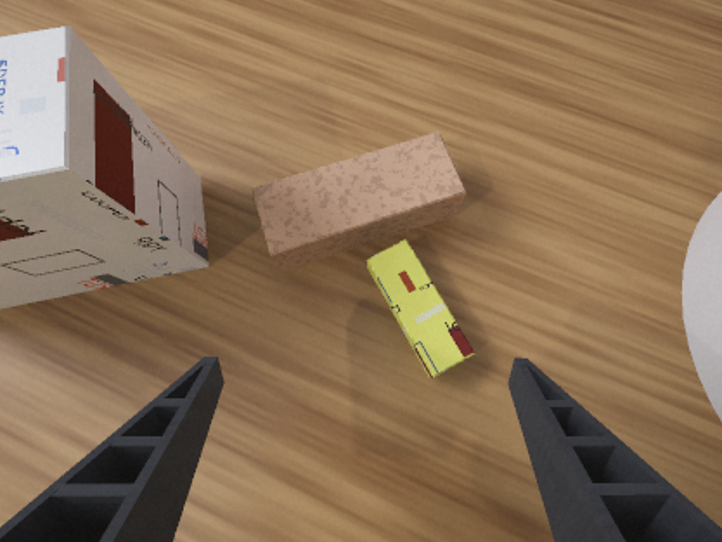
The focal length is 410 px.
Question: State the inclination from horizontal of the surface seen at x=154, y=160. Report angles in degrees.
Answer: 90°

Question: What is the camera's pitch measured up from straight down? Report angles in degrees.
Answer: 15°

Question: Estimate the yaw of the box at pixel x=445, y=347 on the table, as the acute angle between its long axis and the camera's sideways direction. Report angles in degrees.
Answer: 62°

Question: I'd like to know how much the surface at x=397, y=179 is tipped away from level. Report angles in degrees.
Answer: 0°

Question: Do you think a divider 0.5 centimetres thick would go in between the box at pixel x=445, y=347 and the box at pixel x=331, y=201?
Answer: yes

